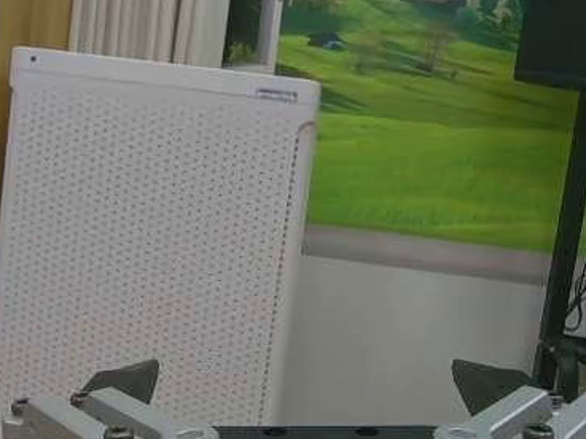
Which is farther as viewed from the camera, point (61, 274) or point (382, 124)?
point (382, 124)

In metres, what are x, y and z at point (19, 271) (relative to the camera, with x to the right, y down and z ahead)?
(-0.505, 0.096, 1.141)

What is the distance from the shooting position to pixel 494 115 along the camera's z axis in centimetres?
158.3

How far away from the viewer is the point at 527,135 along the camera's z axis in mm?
1581

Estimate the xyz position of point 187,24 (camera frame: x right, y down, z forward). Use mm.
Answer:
(-248, -454, 1461)

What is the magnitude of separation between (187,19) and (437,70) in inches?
24.68

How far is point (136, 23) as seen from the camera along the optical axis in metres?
1.47

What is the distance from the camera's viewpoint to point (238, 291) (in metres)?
1.12

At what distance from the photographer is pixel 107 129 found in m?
1.11

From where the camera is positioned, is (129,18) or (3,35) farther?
(129,18)

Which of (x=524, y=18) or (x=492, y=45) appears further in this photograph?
(x=492, y=45)

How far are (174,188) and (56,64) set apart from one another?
30.6 centimetres

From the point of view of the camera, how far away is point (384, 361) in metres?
1.64

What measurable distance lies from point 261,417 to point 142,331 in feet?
0.88

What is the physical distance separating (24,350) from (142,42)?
748mm

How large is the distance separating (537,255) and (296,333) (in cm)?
64.3

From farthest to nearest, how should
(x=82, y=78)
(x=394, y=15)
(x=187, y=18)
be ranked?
(x=394, y=15) → (x=187, y=18) → (x=82, y=78)

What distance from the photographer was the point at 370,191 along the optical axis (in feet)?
5.30

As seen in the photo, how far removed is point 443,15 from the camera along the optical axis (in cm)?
157.5

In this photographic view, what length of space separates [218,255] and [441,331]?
2.500ft

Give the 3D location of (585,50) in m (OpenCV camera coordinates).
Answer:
(0.600, -0.348, 1.305)

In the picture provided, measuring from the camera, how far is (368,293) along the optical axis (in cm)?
163.5

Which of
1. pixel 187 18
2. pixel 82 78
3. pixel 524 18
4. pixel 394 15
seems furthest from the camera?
pixel 394 15
